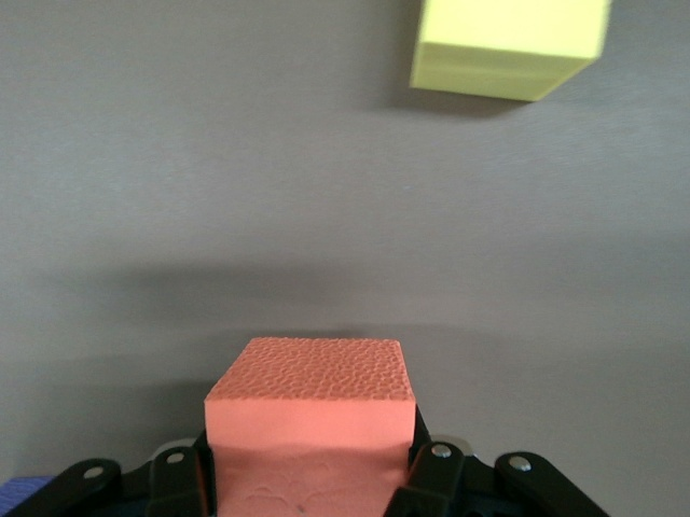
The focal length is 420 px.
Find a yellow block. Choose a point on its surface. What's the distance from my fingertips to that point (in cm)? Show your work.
Where the fingertips would meet: pixel (320, 411), depth ~ 16.4 cm
Yellow block: pixel (509, 49), depth ~ 14.9 cm
Ahead = object depth - fingertip depth = 14.9 - 16.4 = -1.5 cm
Right of the fingertips ~ 6.9 cm
Down from the fingertips ~ -13.6 cm
Distance = sqrt(ahead**2 + right**2 + down**2) = sqrt((-1.5)**2 + 6.9**2 + (-13.6)**2) = 15.3 cm
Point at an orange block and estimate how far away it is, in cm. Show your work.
Position in the image: (309, 417)
Edges: (207, 427), (413, 427)
Size in pixels = 413 - 207 = 206 px
True size ~ 5.5 cm
Distance from the camera = focal length * true size / size in pixels = 420 * 5.5 / 206 = 11.2 cm
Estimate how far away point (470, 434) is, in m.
0.225
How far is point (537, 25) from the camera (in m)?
0.145
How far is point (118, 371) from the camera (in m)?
0.236
